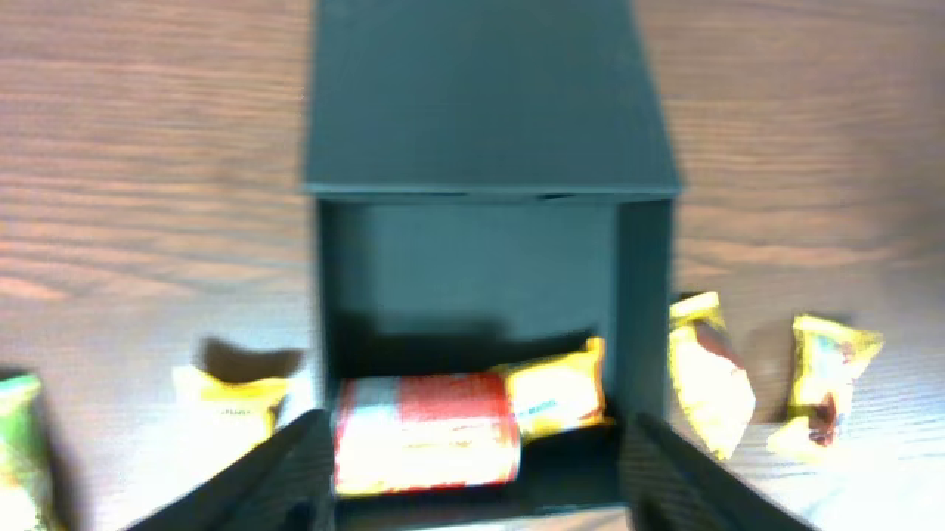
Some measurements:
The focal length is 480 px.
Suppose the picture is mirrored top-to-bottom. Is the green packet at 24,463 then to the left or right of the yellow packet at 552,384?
left
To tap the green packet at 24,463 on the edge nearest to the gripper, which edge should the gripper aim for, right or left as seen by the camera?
right
